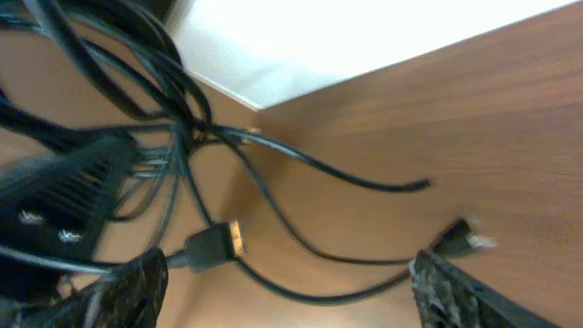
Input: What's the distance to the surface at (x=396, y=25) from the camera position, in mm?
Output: ~504 millimeters.
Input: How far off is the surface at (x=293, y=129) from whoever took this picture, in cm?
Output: ~82.2 centimeters.
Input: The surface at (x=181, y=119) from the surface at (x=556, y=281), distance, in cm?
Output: ~36.4 centimeters.
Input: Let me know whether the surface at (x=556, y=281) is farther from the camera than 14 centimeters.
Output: Yes.
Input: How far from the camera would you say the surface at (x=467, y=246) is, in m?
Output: ~0.353 meters.
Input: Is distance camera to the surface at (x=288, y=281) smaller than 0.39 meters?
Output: No.
